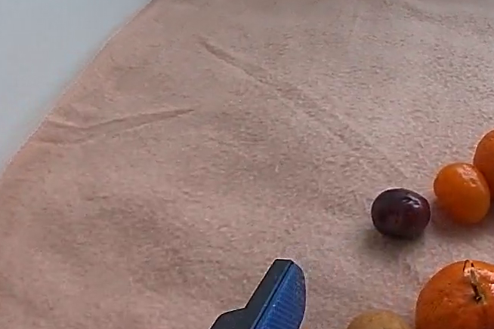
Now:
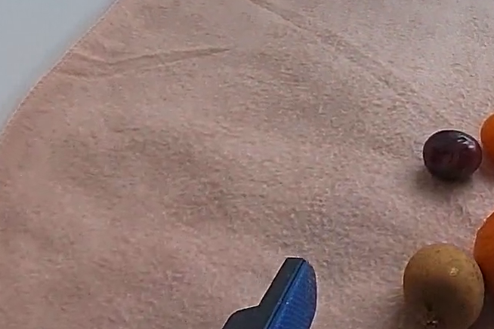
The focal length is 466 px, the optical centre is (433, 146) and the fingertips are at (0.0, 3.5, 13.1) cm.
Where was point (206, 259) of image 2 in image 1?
[167, 324]
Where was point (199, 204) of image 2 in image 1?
[162, 270]
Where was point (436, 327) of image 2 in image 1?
out of view
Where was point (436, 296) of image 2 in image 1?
out of view
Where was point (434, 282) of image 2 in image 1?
out of view
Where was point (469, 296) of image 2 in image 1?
out of view
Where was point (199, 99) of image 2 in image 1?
[163, 163]
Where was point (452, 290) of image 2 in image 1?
out of view
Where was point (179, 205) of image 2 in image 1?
[144, 271]
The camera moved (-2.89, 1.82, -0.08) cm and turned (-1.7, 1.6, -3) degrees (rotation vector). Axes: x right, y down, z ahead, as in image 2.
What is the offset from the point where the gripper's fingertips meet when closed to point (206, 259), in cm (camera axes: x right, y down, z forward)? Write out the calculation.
In image 1: (167, 324)
Lens distortion: too large to triangulate
Depth by eye ≈ 14.6 cm
Right of the camera ≈ -7.9 cm
Down from the camera ≈ 4.0 cm
Offset = (right, down, depth) − fingertips = (-7.9, 4.0, 14.6) − (0.0, 3.5, 13.1) = (-7.9, 0.5, 1.5) cm
Between the fingers? no
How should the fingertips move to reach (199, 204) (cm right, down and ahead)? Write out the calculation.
In image 1: (162, 270)
Lens distortion: too large to triangulate
Depth by eye ≈ 16.1 cm
Right of the camera ≈ -8.9 cm
Down from the camera ≈ 2.2 cm
Offset = (right, down, depth) − fingertips = (-8.9, 2.2, 16.1) − (0.0, 3.5, 13.1) = (-8.9, -1.3, 3.0) cm
Between the fingers? no
